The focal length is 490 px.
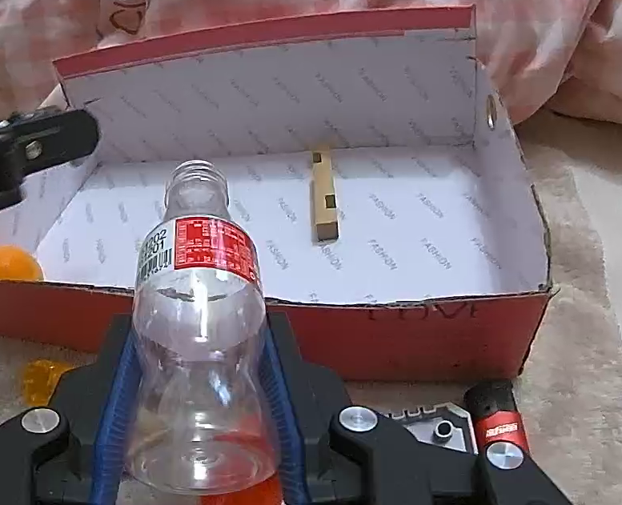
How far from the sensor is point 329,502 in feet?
0.229

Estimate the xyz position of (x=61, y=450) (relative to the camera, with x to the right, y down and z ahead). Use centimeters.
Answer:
(-3.9, 3.4, 6.9)

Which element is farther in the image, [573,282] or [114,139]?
[114,139]

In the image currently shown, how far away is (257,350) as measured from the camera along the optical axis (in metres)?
0.106

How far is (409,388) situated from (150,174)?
0.230 m

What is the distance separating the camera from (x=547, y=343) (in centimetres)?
19.8

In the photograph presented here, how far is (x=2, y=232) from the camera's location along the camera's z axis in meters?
0.249

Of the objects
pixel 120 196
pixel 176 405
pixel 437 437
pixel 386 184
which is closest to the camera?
pixel 176 405

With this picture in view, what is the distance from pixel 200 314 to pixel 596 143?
0.305 metres

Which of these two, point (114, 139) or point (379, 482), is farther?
point (114, 139)

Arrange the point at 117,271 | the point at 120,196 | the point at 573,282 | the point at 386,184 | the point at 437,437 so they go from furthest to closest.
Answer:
the point at 120,196 > the point at 386,184 > the point at 117,271 > the point at 573,282 > the point at 437,437

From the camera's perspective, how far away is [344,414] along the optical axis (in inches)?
3.27

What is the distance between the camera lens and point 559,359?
19.0 cm

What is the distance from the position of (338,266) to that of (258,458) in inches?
6.03

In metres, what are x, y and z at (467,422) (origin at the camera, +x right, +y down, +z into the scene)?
(0.061, 0.064, 0.173)

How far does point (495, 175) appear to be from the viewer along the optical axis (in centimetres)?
24.6

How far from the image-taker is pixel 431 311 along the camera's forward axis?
6.39 inches

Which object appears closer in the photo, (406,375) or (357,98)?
(406,375)

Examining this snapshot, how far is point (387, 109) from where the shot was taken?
0.954 feet

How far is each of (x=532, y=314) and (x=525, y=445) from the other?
49mm

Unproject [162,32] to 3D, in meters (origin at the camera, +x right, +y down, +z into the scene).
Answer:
(-0.101, -0.156, 0.311)

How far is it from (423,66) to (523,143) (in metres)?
0.090

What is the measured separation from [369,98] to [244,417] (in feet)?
0.774
